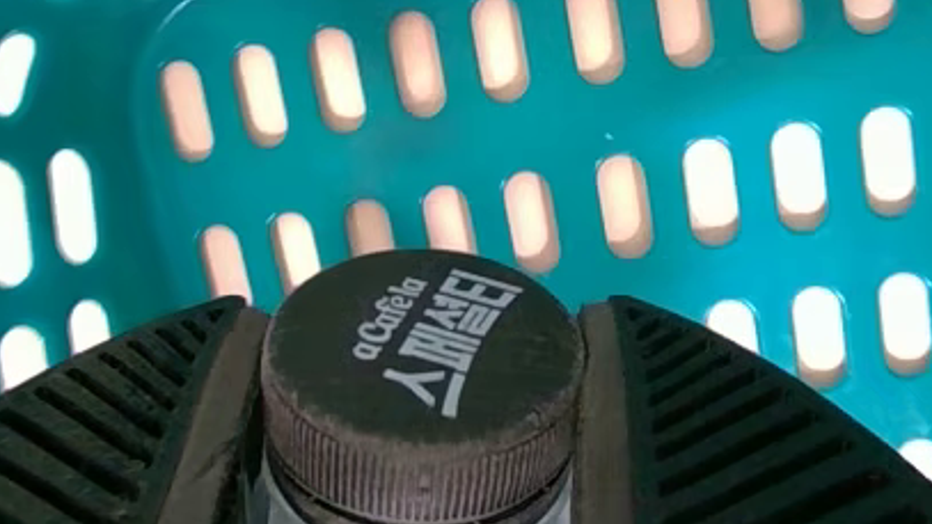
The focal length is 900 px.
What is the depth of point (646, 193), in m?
0.191
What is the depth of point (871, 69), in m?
0.180
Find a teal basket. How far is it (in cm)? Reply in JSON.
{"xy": [793, 28], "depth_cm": 18.1}
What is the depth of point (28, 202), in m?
0.170
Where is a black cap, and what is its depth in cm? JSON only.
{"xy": [422, 371], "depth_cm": 10.6}
